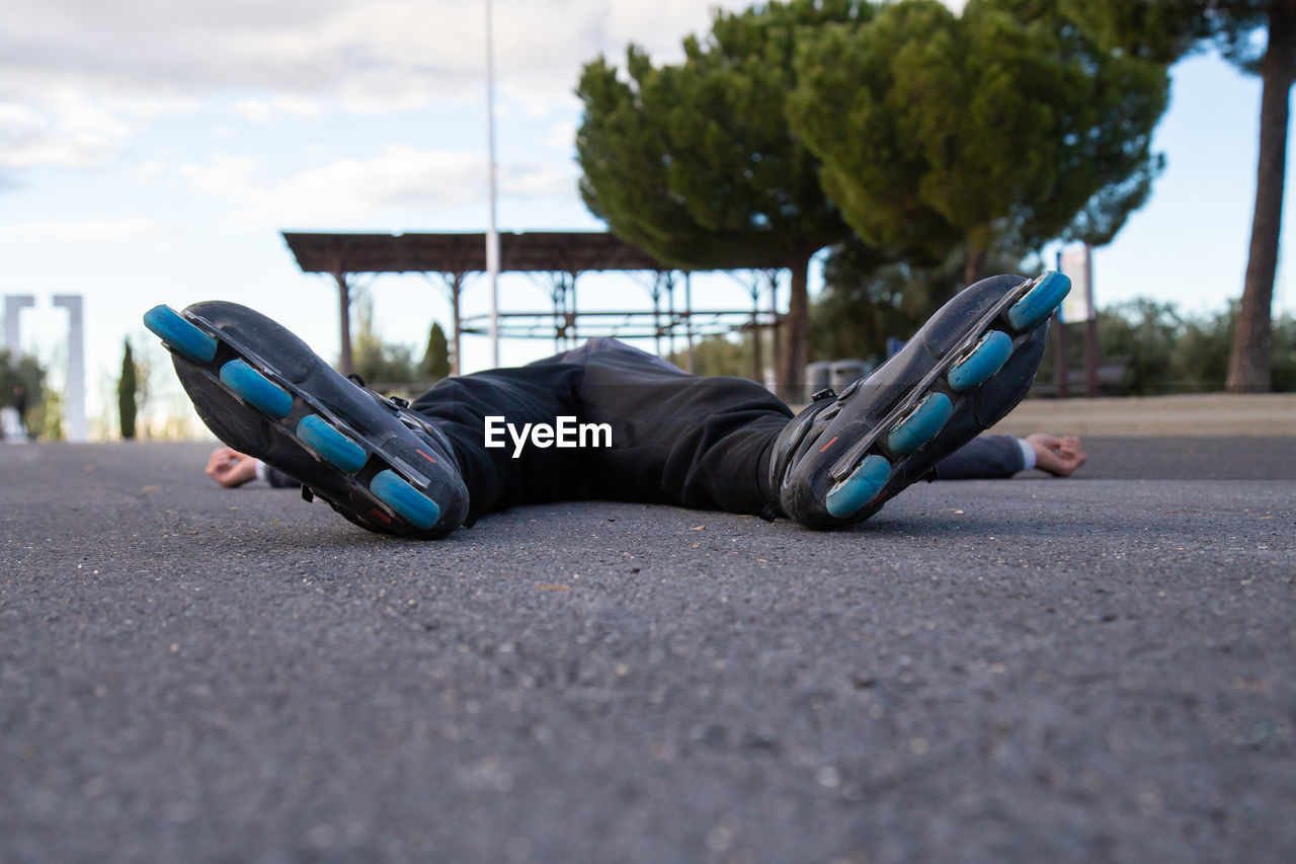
What depth would a depth sensor at the camera report for the skate boot at pixel (313, 420)?
A. 706 millimeters B. 1114 millimeters C. 283 millimeters D. 447 millimeters
B
